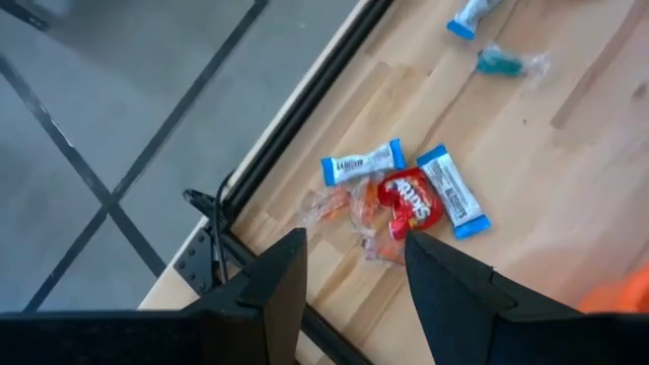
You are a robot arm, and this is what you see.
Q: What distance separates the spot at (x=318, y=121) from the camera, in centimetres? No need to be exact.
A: 41 centimetres or so.
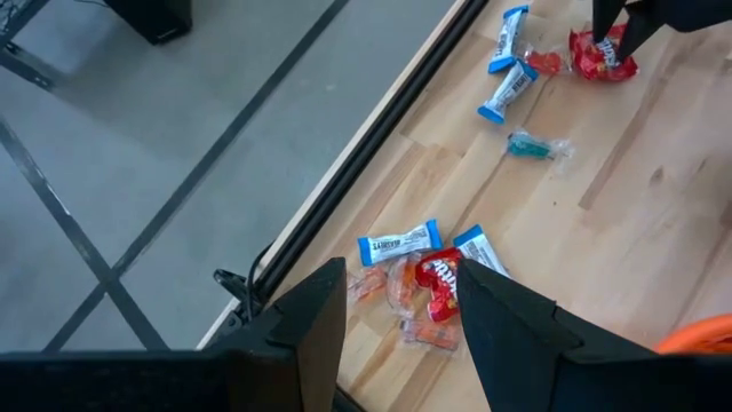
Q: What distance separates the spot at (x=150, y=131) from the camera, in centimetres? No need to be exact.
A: 186 centimetres or so.
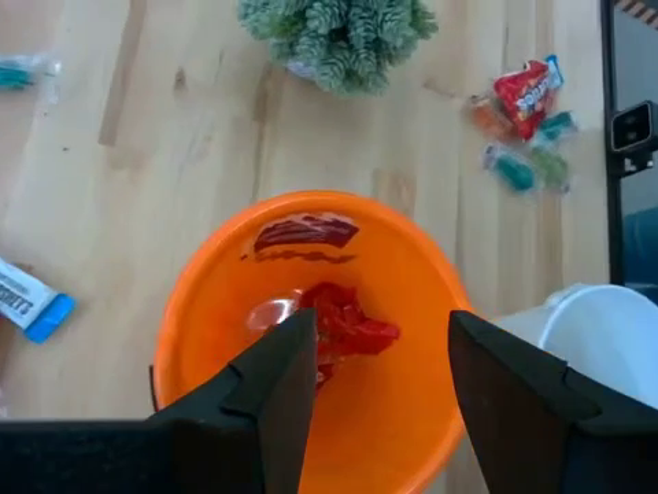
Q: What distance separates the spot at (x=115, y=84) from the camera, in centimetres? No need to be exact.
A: 35 centimetres or so.
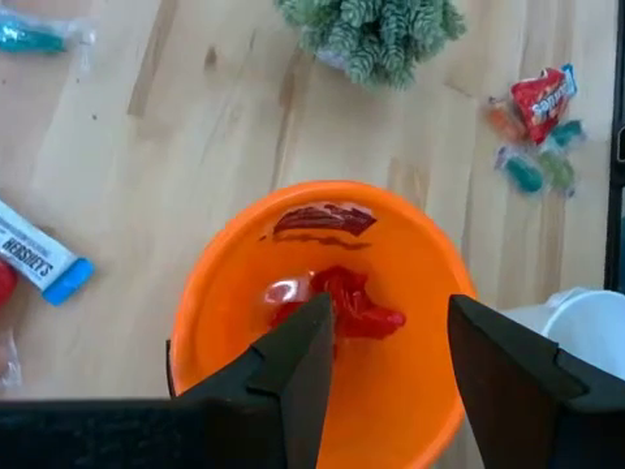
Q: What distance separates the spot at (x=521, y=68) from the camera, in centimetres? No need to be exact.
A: 44 centimetres or so.
